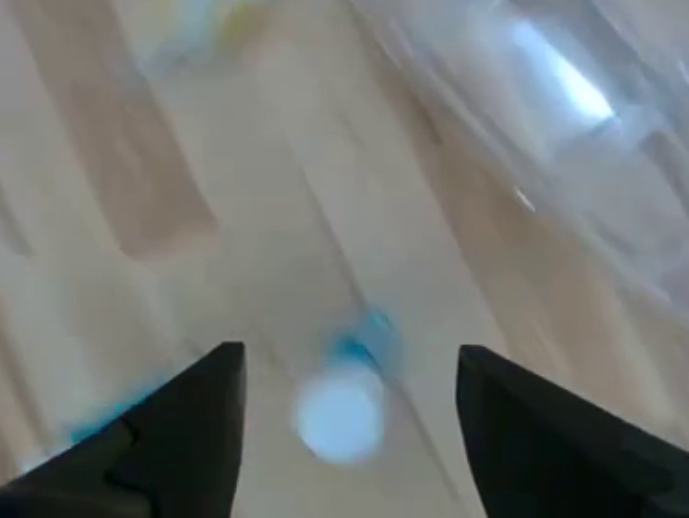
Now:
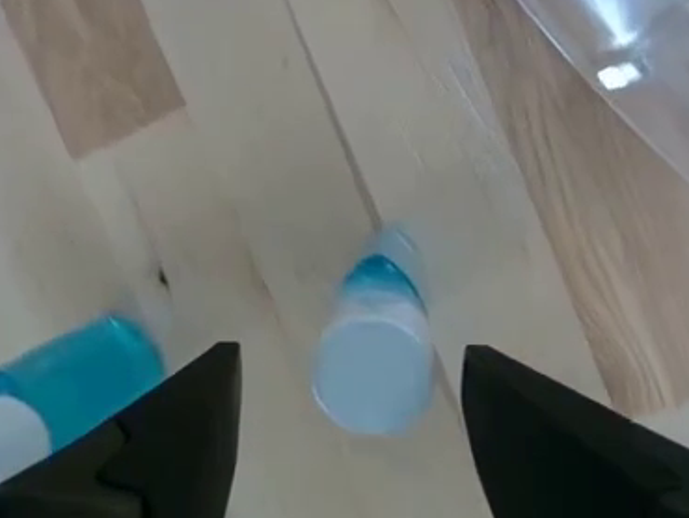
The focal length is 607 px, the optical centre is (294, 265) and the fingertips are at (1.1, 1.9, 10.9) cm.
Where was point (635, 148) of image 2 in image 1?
[552, 243]
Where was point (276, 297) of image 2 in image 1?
[283, 365]
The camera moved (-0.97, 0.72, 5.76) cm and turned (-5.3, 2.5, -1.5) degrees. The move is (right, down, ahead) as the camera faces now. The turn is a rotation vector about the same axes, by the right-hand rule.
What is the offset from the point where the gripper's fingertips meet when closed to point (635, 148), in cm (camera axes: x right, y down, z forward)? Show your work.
In image 1: (552, 243)
Lens distortion: small
With the camera's turn undone = (552, 243) rotated by (5.3, -2.5, 1.5) degrees = (524, 194)
Disparity in x = 524 - 635 = -111 px
Pixels from centre = 524 - 294 = 230 px
Depth = (focal length × move right - pixels from centre × move ahead) / disparity = (607 × (-0.97) - 230 × 5.76) / (-111) = (-588.79 - 1324.8) / (-111) = -1913.59 / (-111) = 17.2 cm
Right of the camera ≈ 9.8 cm
Down from the camera ≈ -3.4 cm
Offset = (right, down, depth) - fingertips = (9.8, -3.4, 17.2) - (1.1, 1.9, 10.9) = (8.7, -5.3, 6.3) cm
If I closed now, would that point be between the fingertips? no
